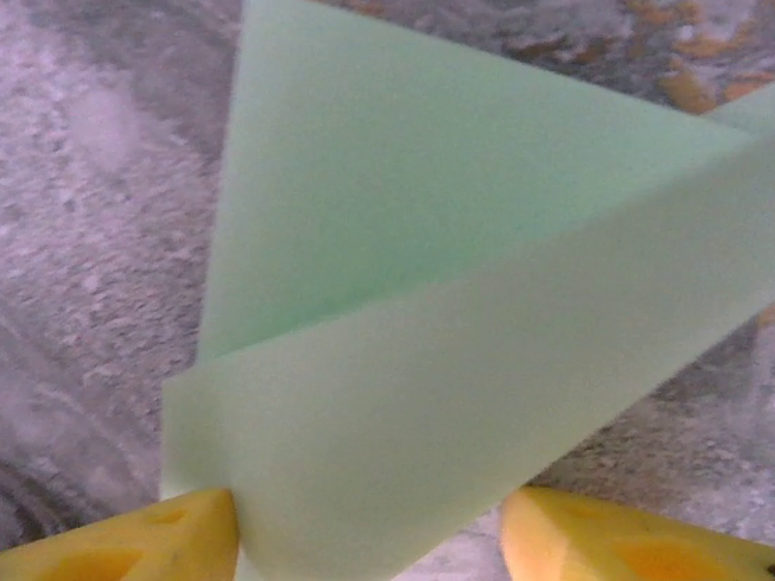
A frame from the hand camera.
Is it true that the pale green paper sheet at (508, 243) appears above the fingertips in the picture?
yes
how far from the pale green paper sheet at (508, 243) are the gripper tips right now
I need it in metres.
0.052
